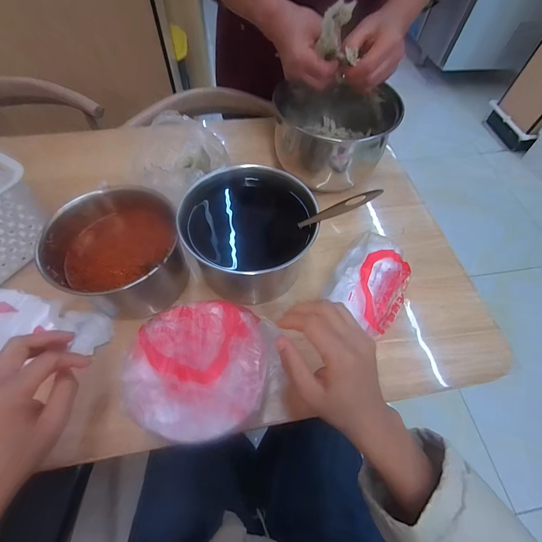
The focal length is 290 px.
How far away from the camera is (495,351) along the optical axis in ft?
1.275

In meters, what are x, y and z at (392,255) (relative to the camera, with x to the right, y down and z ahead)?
(0.175, -0.023, 0.413)

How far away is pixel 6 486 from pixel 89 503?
2.478ft

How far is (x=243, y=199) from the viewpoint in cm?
39.1

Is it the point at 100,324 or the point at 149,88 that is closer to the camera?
the point at 100,324

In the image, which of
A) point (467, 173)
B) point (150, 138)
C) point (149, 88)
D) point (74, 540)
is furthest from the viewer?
point (467, 173)

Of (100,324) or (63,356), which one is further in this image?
(100,324)

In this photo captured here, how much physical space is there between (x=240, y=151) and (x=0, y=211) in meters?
0.391

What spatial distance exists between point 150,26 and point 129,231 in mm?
967

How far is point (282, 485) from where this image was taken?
51.2 centimetres

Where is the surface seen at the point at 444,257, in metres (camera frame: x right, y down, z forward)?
(0.279, -0.022, 0.460)

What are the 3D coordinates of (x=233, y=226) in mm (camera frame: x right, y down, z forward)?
(-51, -61, 395)

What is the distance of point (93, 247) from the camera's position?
1.248 ft

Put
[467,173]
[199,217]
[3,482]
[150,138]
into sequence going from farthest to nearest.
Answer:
[467,173]
[150,138]
[199,217]
[3,482]

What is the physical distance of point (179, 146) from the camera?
0.550 metres

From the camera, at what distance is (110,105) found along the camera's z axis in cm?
103.0

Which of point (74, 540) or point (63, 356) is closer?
point (63, 356)

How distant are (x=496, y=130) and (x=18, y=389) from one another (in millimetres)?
2452

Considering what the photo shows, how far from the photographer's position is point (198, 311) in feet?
1.048

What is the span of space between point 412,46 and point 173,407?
9.253 ft

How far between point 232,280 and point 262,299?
52 millimetres

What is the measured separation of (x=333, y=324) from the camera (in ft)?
0.834

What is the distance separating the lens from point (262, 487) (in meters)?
0.523
